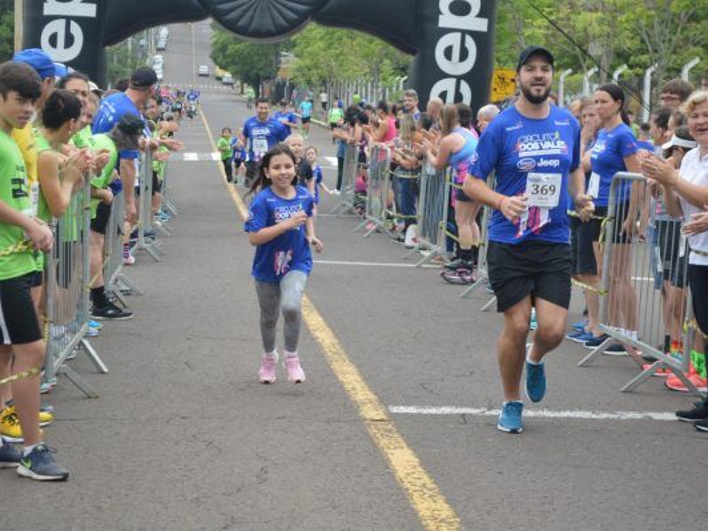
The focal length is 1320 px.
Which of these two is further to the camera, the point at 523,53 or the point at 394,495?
the point at 523,53

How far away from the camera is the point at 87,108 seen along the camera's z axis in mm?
9447

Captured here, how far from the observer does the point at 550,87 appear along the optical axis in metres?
7.13

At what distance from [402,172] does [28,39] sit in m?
6.21

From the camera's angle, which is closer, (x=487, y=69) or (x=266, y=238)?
(x=266, y=238)

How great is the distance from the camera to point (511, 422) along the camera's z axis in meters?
7.26

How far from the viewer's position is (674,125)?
9.62 metres

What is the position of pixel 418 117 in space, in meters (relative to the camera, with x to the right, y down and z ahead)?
(0.91, -2.09, 18.61)

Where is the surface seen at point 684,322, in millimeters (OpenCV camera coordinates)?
(2081, 360, 8295)

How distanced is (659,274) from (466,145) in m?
4.83

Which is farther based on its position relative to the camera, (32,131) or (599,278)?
(599,278)

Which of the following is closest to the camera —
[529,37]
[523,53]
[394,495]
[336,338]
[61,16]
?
[394,495]

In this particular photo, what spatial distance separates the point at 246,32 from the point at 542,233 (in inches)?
569

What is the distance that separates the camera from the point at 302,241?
849 cm

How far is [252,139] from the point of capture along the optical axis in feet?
63.5

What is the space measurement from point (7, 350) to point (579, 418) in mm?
3384

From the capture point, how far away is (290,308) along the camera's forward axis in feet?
27.2

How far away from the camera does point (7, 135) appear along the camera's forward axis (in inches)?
235

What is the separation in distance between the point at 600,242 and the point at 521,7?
2984 cm

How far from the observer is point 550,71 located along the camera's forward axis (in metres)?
7.16

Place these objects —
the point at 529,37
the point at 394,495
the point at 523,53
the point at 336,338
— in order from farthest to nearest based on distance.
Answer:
the point at 529,37 → the point at 336,338 → the point at 523,53 → the point at 394,495

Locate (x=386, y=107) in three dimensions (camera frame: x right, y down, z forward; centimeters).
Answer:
(53, -258, 2149)

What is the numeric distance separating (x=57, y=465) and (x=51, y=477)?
109 millimetres
